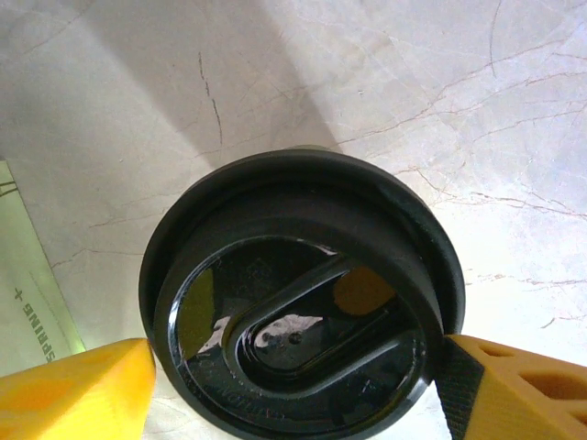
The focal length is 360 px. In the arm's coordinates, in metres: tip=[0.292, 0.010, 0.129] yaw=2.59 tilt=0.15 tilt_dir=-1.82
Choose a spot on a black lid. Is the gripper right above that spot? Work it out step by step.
Black lid: pixel (303, 289)
Spot straight below the gripper: (295, 346)
Offset right in the picture: about 0.003 m
Offset up in the picture: about 0.020 m
Picture right, in the arm's axes = (cos(yaw), sin(yaw)) = (cos(2.59), sin(2.59)) = (-0.852, 0.524)
Picture up, in the arm's axes = (-sin(yaw), cos(yaw)) = (-0.524, -0.852)
Move = offset right * picture right + offset up * picture up = 0.003 * (-0.852, 0.524) + 0.020 * (-0.524, -0.852) = (-0.013, -0.015) m
Goal = tip + move = (0.292, 0.010) + (-0.013, -0.015) = (0.279, -0.005) m
Distance to move = sqrt((-0.013)^2 + (-0.015)^2) = 0.01985 m
Lined up (within 0.02 m)? 0.01985 < 0.02, so yes
